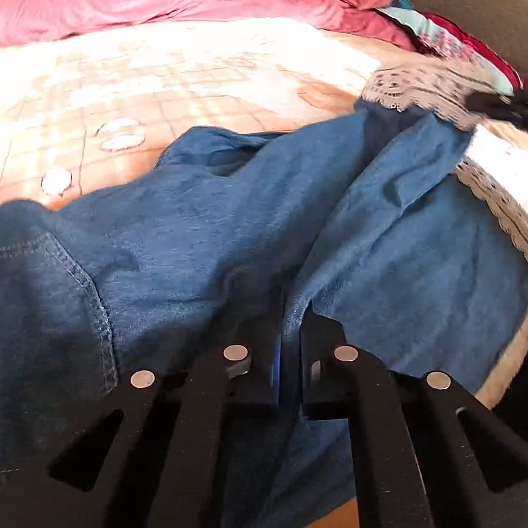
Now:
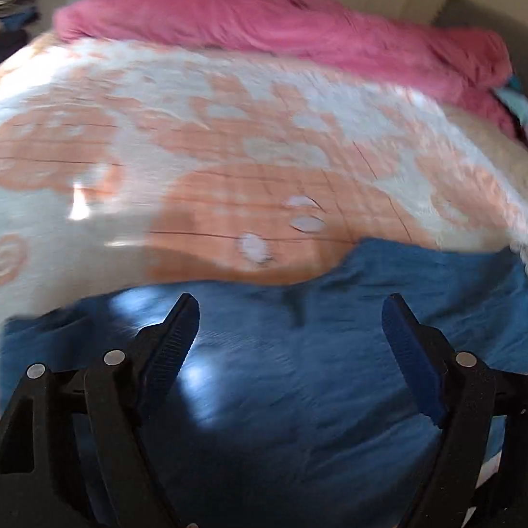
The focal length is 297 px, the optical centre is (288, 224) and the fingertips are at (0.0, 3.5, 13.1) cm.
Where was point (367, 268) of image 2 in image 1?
[181, 160]
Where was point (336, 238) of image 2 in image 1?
[156, 146]
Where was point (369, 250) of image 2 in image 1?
[188, 140]
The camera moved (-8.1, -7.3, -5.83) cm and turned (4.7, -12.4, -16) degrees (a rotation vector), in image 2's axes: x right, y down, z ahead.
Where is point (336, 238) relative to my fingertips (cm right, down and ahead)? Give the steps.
In image 1: (156, 146)
Lens distortion: too large to triangulate
Depth ≈ 28.0 cm
Right of the camera = (x - centre x) · depth / focal length = (336 - 288) · 28.0 / 297 = 4.5 cm
Down from the camera = (y - centre y) · depth / focal length = (238 - 224) · 28.0 / 297 = 1.3 cm
From the fingertips = (right, down, depth) - fingertips = (4.5, 1.3, 28.0) - (0.0, 3.5, 13.1) = (4.5, -2.2, 14.9) cm
If I closed now, would that point be between the fingertips? no
